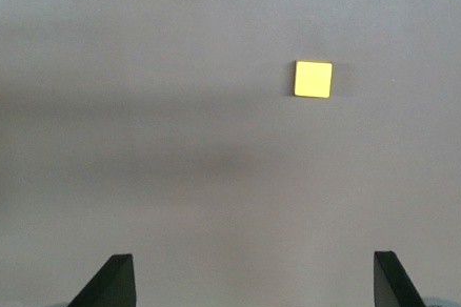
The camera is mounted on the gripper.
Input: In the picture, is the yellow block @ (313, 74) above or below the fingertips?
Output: Above.
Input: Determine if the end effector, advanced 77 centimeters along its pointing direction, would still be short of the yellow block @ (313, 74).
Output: No.
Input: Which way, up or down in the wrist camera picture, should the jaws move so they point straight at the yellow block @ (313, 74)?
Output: Up.
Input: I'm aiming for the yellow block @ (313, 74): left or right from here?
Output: Right.
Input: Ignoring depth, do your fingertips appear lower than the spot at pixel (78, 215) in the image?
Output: Yes.
